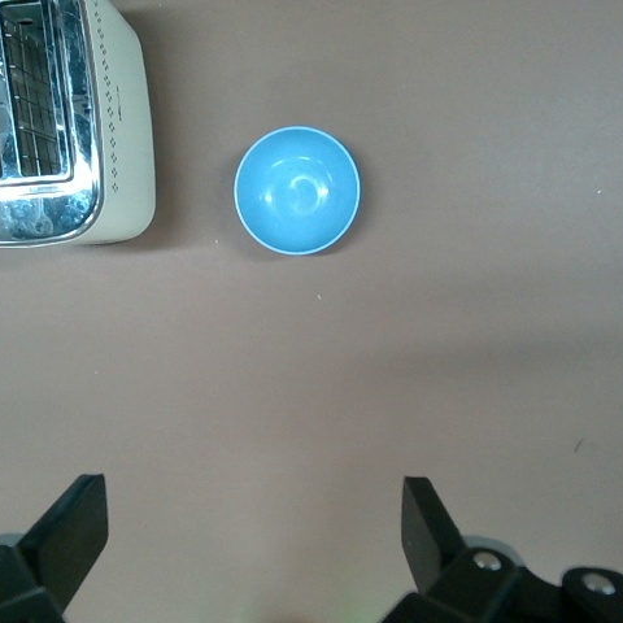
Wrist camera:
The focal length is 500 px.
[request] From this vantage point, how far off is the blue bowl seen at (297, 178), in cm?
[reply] 57.1
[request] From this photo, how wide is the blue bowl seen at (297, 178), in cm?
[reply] 13.8
